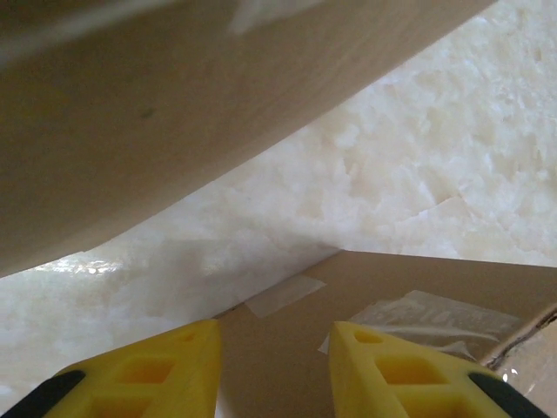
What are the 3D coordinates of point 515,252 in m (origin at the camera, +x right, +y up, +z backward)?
(0.241, -0.040, -0.337)

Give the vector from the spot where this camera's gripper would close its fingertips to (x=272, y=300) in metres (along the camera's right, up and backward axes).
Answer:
(-0.001, -0.023, -0.129)

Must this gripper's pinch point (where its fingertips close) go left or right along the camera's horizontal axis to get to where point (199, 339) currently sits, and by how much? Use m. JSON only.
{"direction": "left", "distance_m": 0.017}

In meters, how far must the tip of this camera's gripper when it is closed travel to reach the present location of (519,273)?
0.12

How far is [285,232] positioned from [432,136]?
168 mm

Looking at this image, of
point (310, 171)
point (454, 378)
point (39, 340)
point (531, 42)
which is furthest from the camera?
point (531, 42)

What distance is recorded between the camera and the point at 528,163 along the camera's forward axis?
351 mm

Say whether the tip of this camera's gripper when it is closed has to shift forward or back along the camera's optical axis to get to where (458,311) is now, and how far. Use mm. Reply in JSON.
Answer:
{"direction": "forward", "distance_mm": 40}

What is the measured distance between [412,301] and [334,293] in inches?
2.03

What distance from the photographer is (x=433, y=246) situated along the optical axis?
301 mm

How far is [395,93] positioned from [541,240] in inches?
8.82

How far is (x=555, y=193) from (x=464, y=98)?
15.4 centimetres

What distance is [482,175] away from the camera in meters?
0.33

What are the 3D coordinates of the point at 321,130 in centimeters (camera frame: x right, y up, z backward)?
(3.8, 6.4, -26.9)

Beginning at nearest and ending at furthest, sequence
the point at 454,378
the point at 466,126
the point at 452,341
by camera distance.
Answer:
the point at 454,378, the point at 452,341, the point at 466,126

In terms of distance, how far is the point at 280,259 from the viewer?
251 millimetres

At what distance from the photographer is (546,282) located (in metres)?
0.13

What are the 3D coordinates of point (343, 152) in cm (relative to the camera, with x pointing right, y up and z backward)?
(5.7, 4.7, -27.5)

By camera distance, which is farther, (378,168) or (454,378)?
(378,168)

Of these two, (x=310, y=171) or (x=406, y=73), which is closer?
(x=310, y=171)

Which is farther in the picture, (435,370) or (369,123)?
(369,123)

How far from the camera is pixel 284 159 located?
0.26 m

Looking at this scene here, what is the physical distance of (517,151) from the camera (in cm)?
34.6

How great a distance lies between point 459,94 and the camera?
0.32 metres

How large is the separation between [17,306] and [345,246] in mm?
219

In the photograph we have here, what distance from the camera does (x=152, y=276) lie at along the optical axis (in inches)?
8.68

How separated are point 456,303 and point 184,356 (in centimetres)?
11.7
